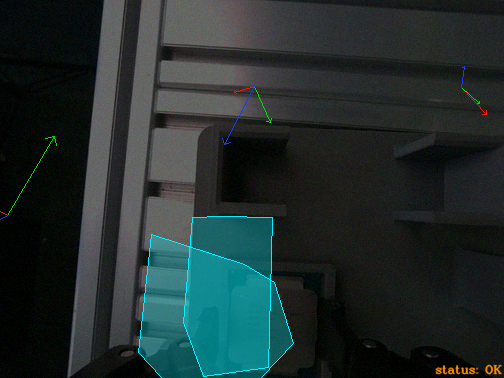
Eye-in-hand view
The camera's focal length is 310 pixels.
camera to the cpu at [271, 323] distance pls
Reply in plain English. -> About 152 millimetres from the camera.
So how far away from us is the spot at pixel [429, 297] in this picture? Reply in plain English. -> It's 166 millimetres away.
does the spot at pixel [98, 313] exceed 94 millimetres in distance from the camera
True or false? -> true
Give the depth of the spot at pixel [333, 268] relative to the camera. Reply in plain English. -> Roughly 158 millimetres.
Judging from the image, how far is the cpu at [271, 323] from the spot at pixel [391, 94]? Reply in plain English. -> approx 141 millimetres
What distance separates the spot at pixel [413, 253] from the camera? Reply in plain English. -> Roughly 167 millimetres.
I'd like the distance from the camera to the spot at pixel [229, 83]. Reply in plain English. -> Around 181 millimetres.
